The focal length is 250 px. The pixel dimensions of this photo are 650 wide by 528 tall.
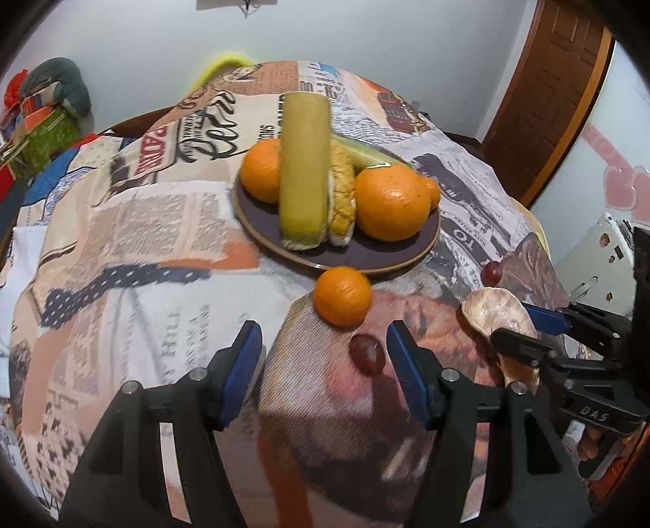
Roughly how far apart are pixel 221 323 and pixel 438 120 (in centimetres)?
217.6

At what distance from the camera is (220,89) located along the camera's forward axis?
418 millimetres

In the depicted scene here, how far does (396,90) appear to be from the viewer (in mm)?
1382

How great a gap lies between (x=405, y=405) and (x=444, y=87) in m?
2.067

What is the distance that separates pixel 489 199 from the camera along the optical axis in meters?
0.312

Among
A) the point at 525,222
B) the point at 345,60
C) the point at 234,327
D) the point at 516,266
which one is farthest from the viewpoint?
the point at 345,60

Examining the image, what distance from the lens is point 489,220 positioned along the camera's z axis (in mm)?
260

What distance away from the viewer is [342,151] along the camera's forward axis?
0.186 m

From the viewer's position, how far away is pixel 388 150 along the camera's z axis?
0.303 metres

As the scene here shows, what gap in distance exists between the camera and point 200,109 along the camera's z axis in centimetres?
32.7

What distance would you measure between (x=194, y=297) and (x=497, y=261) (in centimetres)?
27.4

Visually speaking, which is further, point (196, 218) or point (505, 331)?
point (196, 218)

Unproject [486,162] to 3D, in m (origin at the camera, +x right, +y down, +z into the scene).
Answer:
(1.458, -0.904, 1.804)

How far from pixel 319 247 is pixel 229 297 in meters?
0.077

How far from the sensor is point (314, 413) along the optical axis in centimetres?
11.9

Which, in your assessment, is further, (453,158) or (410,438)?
(453,158)

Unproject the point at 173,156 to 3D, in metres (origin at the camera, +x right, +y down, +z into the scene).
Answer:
(-0.183, -0.126, 0.239)
